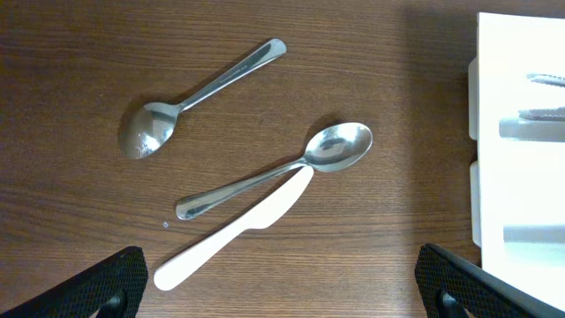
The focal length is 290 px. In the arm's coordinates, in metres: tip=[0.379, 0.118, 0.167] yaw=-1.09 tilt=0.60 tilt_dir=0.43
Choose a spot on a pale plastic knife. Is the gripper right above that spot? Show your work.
Pale plastic knife: pixel (258, 219)
Spot straight below the gripper: (276, 221)
Gap right in the image ≈ -0.017 m
Gap up in the image ≈ 0.002 m
Image right, in the arm's axes = (cos(yaw), sin(yaw)) = (cos(-1.09), sin(-1.09)) = (0.462, -0.887)
Image up, in the arm's axes = (-sin(yaw), cos(yaw)) = (0.887, 0.462)
Move = gap right * image right + gap up * image up = -0.017 * (0.462, -0.887) + 0.002 * (0.887, 0.462) = (-0.006, 0.016) m
New position = tip + move = (0.379, 0.118) + (-0.006, 0.016) = (0.373, 0.134) m
Length of the move = sqrt((-0.006)^2 + 0.016^2) = 0.017 m
Lined up (within 0.02 m)? 0.017 < 0.02, so yes
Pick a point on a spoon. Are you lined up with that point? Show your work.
Spoon: pixel (338, 146)
Spot straight below the gripper: (276, 221)
Gap right in the image ≈ 0.059 m
Gap up in the image ≈ 0.072 m
Image right, in the arm's axes = (cos(yaw), sin(yaw)) = (cos(-1.09), sin(-1.09)) = (0.462, -0.887)
Image up, in the arm's axes = (-sin(yaw), cos(yaw)) = (0.887, 0.462)
Move = gap right * image right + gap up * image up = 0.059 * (0.462, -0.887) + 0.072 * (0.887, 0.462) = (0.091, -0.019) m
New position = tip + move = (0.379, 0.118) + (0.091, -0.019) = (0.470, 0.099) m
Length of the move = sqrt(0.091^2 + (-0.019)^2) = 0.093 m
Lined up (within 0.02 m)? 0.093 >= 0.02, so no
